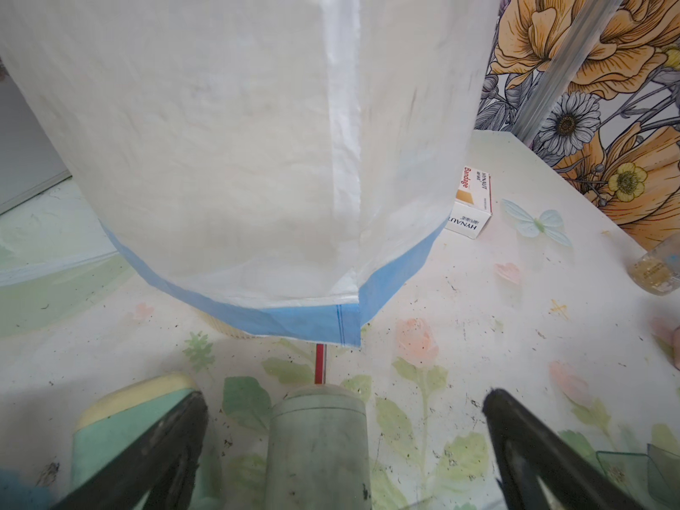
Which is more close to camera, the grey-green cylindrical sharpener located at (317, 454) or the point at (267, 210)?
the point at (267, 210)
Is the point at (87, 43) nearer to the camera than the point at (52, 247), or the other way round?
the point at (87, 43)
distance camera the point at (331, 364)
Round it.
approximately 10 in
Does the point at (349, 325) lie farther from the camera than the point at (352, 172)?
yes
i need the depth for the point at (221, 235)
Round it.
approximately 5 in
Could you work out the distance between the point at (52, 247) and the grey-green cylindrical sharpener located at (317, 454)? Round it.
approximately 13 in
